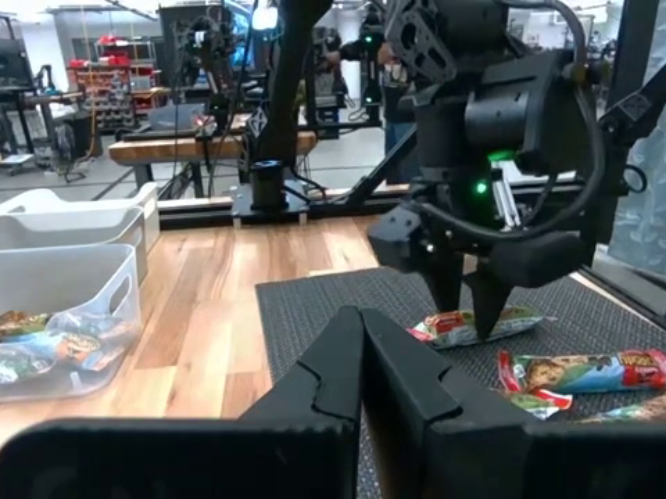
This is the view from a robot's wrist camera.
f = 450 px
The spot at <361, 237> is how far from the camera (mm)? 687 mm
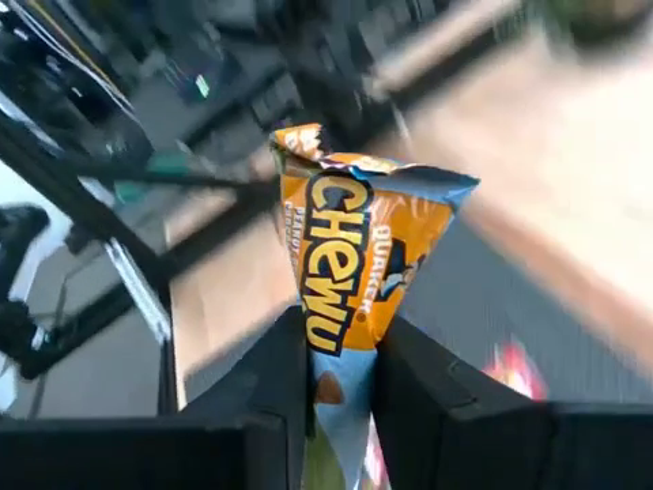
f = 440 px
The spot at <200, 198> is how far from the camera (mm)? 774 mm
